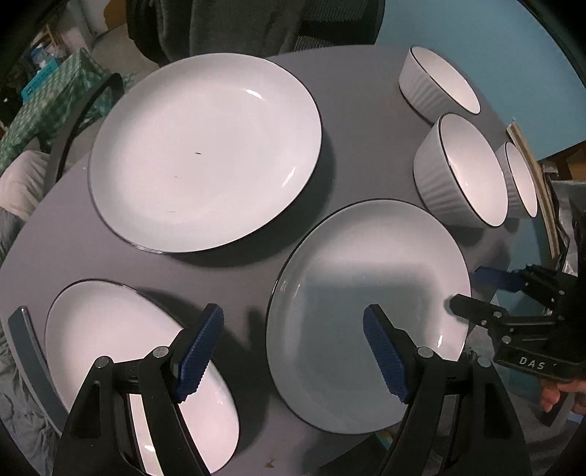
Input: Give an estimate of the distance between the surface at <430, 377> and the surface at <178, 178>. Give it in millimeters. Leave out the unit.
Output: 178
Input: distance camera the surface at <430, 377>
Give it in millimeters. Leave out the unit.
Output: 58
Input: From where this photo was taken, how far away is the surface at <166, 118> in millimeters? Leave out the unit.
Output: 140
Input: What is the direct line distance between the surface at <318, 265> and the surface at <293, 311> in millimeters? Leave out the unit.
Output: 33
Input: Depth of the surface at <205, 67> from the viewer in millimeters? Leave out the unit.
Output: 140
